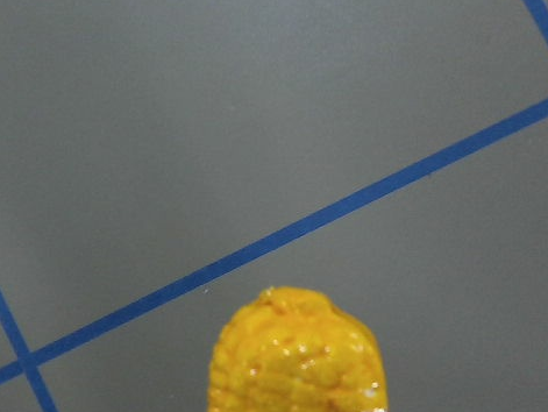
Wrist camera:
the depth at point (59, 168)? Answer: Around 355 millimeters.
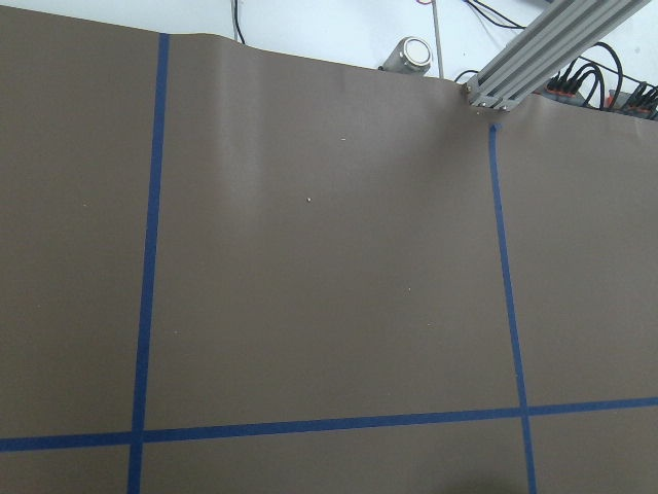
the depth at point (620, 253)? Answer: Around 631 millimeters.
